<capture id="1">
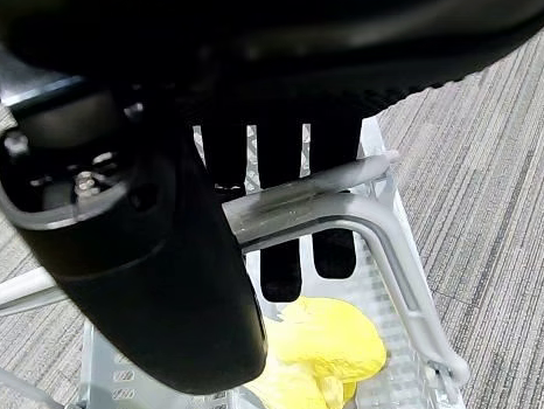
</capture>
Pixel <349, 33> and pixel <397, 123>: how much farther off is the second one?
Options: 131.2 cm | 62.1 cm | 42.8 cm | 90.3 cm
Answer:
90.3 cm
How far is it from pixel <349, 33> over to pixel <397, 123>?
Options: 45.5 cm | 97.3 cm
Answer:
97.3 cm
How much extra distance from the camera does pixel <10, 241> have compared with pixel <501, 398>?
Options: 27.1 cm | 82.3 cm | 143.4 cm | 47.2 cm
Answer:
47.2 cm
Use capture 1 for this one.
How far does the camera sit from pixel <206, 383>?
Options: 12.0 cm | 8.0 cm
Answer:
8.0 cm
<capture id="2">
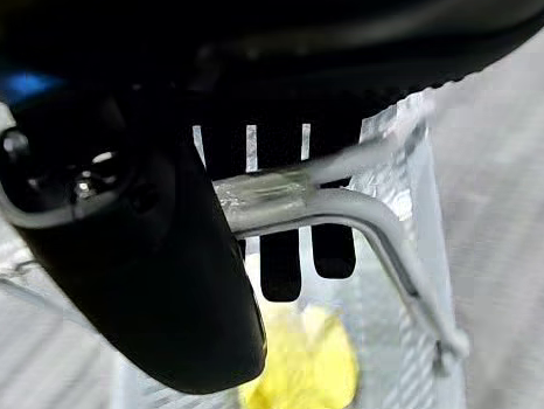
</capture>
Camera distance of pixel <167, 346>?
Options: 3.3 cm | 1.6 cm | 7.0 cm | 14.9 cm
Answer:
7.0 cm
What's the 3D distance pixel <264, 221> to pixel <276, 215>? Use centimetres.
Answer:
0.3 cm
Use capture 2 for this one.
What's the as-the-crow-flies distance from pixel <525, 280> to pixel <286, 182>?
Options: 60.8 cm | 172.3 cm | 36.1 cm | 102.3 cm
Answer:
60.8 cm
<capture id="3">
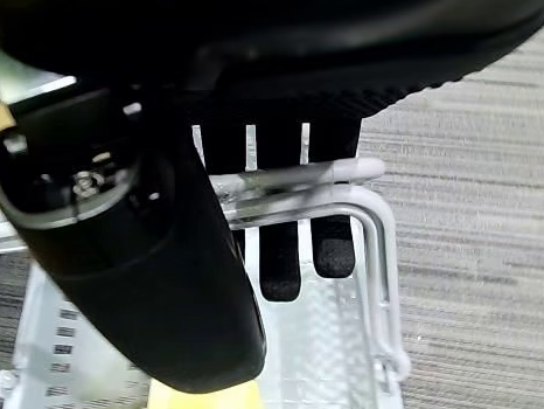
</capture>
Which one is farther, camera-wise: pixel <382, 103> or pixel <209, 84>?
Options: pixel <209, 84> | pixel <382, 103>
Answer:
pixel <382, 103>
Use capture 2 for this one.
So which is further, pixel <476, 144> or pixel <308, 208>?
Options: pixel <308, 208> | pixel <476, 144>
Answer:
pixel <476, 144>
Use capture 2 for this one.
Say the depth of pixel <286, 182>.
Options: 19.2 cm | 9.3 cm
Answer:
9.3 cm
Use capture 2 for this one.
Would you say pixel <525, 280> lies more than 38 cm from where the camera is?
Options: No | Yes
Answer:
Yes
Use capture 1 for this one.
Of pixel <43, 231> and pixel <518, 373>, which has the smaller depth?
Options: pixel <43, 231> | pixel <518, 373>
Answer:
pixel <43, 231>
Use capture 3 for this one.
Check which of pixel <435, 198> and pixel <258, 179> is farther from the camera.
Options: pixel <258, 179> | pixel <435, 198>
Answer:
pixel <435, 198>
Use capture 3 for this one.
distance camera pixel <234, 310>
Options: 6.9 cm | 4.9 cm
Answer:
6.9 cm
